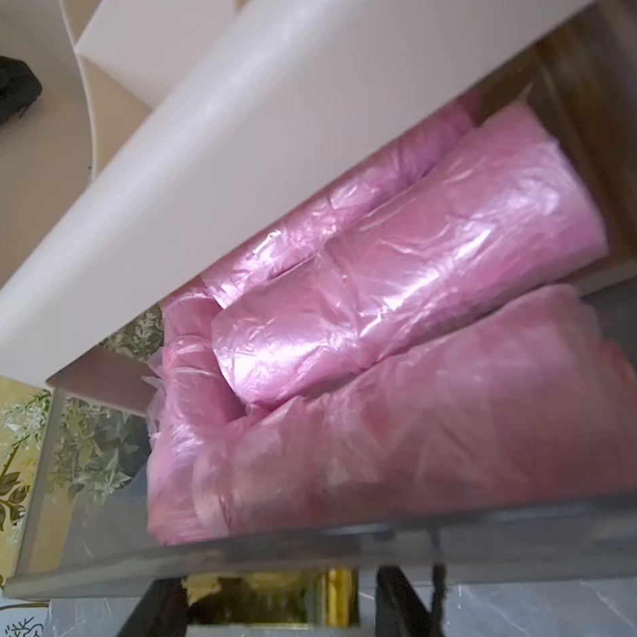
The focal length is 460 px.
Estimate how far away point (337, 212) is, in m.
0.112
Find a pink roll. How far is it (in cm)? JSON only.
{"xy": [496, 226], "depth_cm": 9.1}
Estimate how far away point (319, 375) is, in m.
0.114
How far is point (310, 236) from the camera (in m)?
0.116
